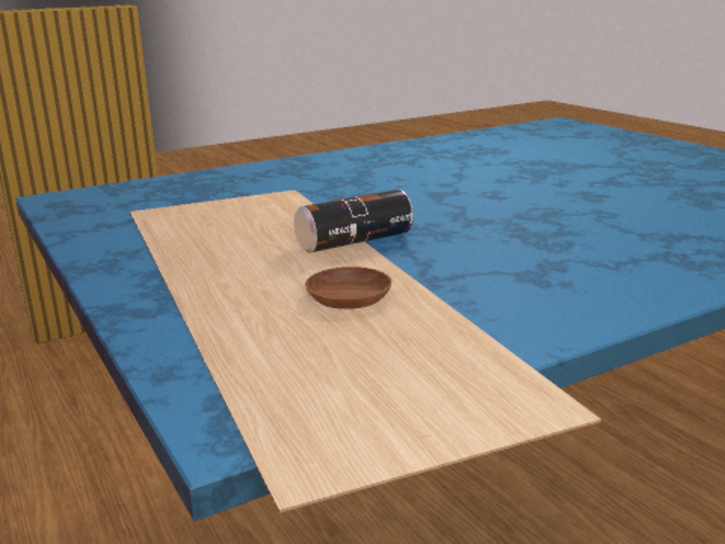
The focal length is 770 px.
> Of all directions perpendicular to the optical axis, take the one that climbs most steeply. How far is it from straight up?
21 degrees
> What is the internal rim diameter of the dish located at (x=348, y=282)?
8 cm
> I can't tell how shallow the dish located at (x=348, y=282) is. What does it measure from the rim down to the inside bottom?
1 cm
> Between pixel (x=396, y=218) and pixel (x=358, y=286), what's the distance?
15 cm
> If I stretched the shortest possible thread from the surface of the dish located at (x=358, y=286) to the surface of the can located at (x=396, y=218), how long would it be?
7 cm
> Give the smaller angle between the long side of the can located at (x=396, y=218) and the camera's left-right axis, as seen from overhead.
30 degrees
